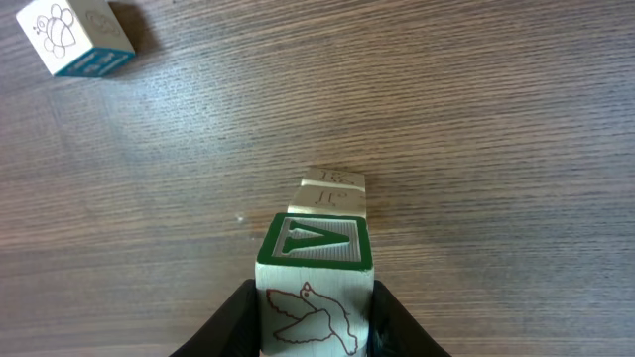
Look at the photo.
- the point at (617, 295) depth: 18 centimetres.
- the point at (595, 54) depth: 15 centimetres.
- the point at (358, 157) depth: 18 centimetres.
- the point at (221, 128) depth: 18 centimetres.
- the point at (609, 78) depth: 15 centimetres.
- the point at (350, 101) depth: 17 centimetres.
